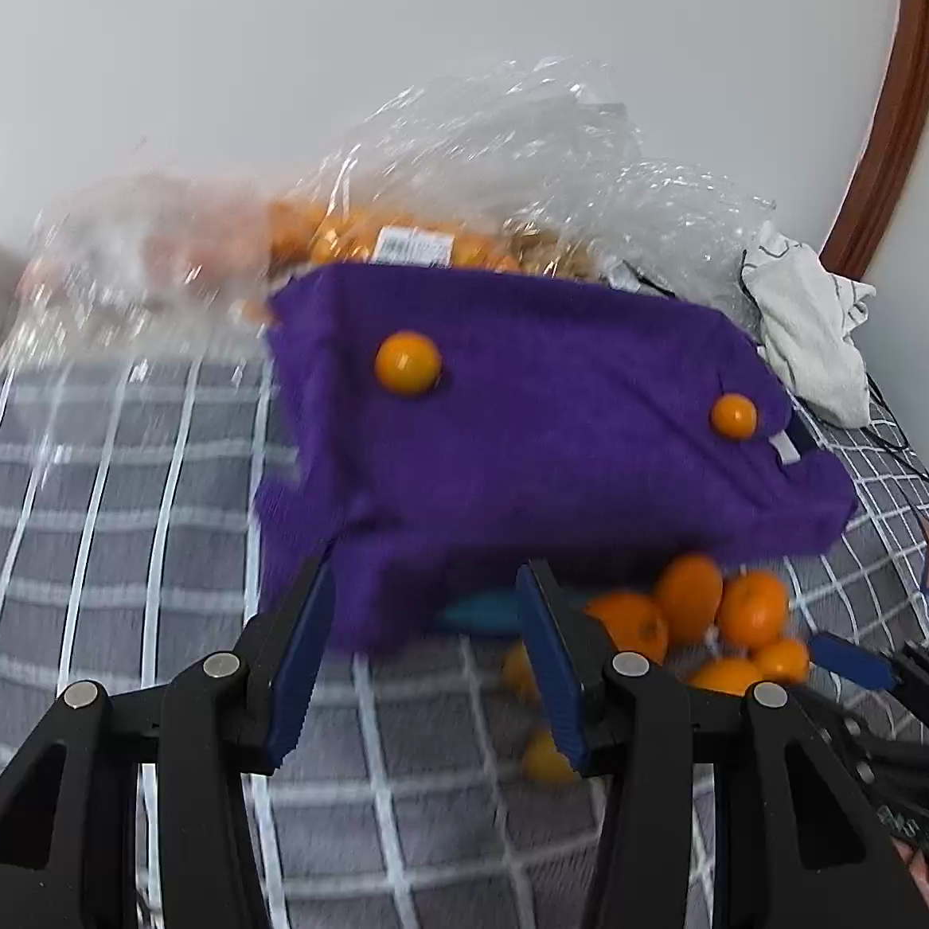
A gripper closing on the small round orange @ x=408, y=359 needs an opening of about 4 centimetres.
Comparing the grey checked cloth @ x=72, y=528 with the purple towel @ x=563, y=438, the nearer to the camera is the grey checked cloth.
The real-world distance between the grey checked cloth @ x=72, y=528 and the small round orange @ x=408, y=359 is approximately 19 centimetres.
